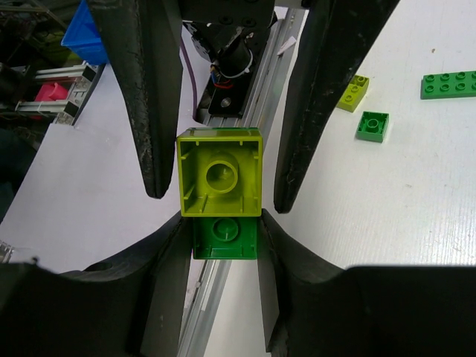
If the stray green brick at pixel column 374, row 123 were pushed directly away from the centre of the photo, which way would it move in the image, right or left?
right
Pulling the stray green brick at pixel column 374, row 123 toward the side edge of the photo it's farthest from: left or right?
left
